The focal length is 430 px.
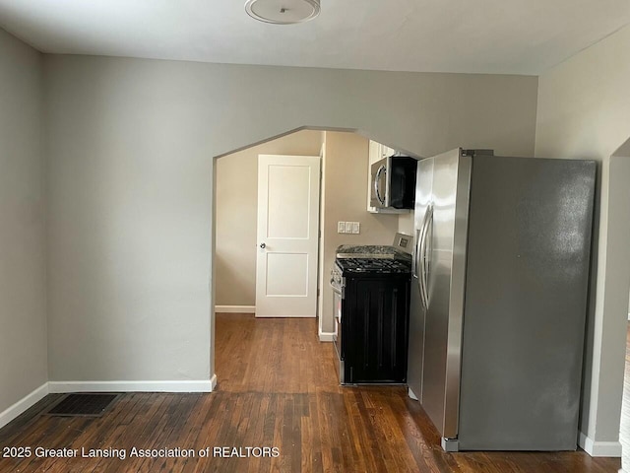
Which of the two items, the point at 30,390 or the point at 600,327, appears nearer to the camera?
the point at 600,327

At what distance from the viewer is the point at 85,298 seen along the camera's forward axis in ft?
10.4

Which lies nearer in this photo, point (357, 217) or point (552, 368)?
point (552, 368)

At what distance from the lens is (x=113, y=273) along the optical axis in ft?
10.4

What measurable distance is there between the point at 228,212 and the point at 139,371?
113 inches

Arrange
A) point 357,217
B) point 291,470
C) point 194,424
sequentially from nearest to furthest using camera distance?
1. point 291,470
2. point 194,424
3. point 357,217

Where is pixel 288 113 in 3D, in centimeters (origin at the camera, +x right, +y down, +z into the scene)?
(-19, -90, 317)

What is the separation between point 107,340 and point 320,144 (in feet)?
11.9

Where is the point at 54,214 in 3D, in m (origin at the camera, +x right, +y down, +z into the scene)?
(-1.87, -0.16, 3.11)

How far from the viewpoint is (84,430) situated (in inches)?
106

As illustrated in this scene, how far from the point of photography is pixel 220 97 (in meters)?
3.14

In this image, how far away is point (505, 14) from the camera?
2.21 m

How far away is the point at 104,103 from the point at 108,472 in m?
2.37

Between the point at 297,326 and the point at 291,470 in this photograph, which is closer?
the point at 291,470

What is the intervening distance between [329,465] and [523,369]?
125cm

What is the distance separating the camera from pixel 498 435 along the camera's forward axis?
2557 mm

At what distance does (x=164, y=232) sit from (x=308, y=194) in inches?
101

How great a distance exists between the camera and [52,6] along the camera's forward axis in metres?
2.27

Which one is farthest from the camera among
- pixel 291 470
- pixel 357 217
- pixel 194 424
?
pixel 357 217

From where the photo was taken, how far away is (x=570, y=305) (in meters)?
2.53

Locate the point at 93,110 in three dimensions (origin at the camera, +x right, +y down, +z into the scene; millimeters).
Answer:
(-1582, -895, 3094)

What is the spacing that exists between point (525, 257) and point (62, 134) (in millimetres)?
3179

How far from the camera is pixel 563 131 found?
289 cm
